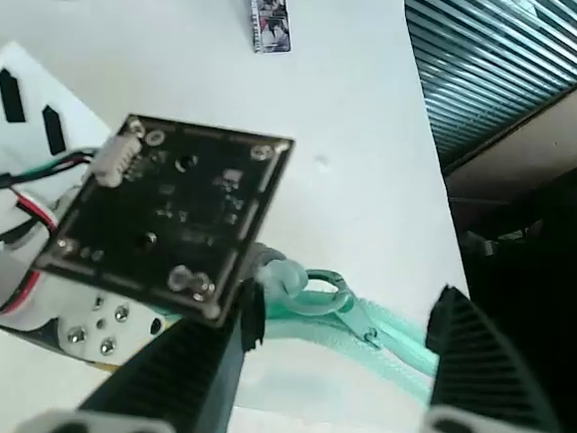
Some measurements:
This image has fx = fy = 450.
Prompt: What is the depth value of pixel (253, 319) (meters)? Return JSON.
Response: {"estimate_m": 0.13}

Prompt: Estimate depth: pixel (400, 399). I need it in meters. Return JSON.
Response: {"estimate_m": 0.43}

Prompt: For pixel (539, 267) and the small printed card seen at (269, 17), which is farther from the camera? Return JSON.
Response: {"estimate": "pixel (539, 267)"}

